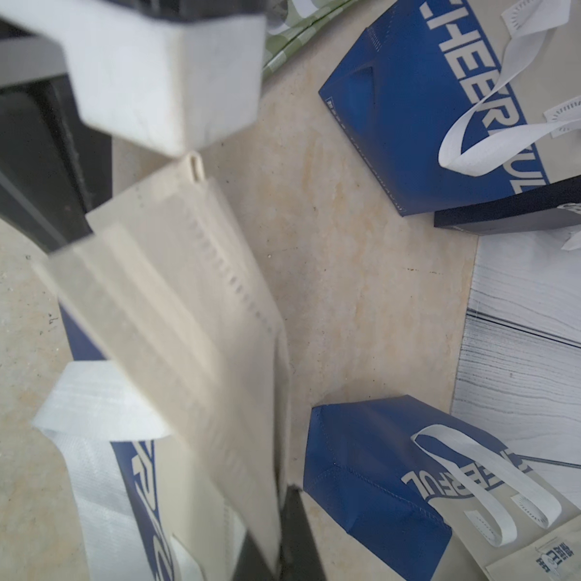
Getting the fingertips onto the green checked cloth @ [288, 22] requires moving 4mm to the right, 184mm up and 360mm forward.
